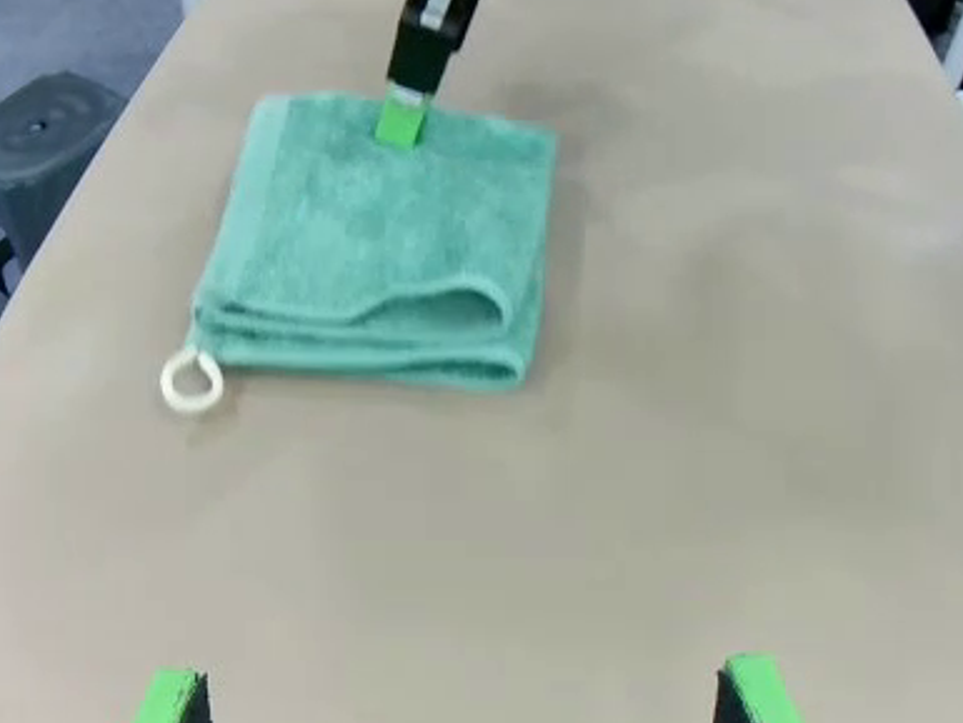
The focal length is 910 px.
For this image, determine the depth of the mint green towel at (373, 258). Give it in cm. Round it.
Looks like 42 cm.
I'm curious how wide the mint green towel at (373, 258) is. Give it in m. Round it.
I'd estimate 0.16 m.
